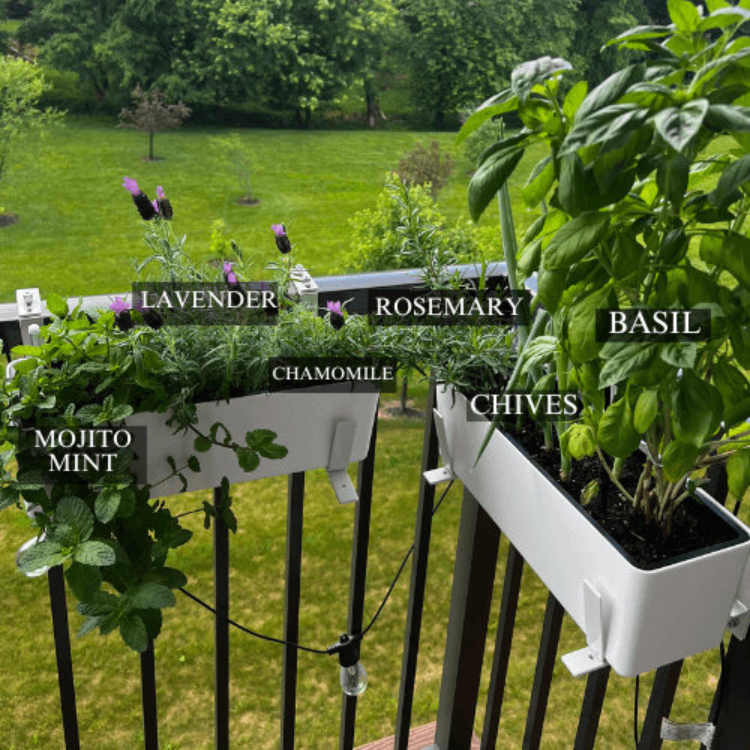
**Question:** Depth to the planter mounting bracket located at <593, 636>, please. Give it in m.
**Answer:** Roughly 1.45 metres

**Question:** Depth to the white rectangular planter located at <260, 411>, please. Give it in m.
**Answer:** Roughly 1.57 metres

